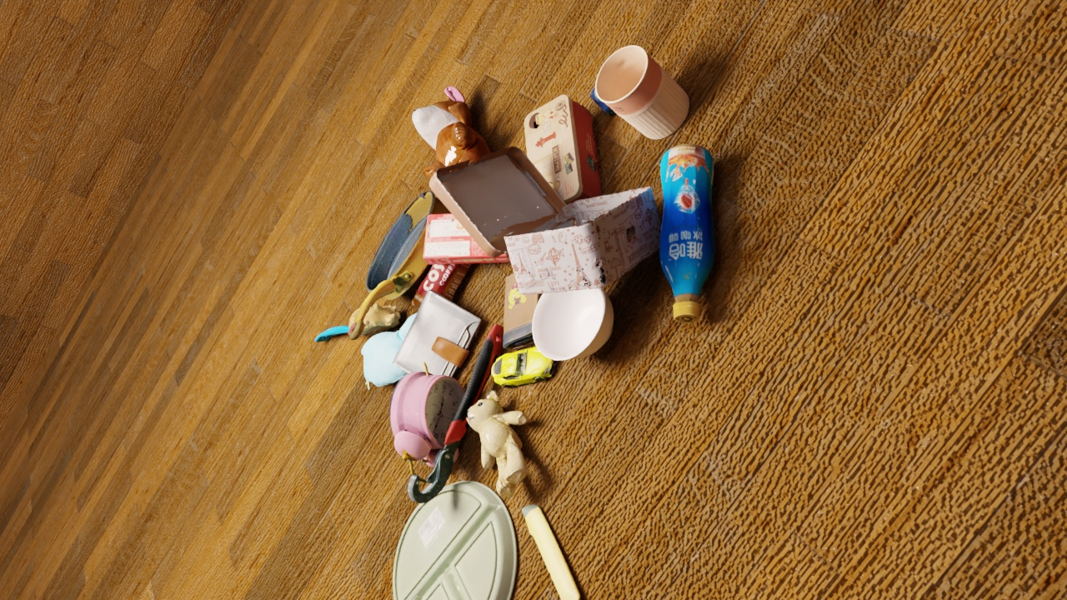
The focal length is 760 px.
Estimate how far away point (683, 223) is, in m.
0.88
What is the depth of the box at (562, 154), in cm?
110.8
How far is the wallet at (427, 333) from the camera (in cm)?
116.1
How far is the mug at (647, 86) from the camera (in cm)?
101.9
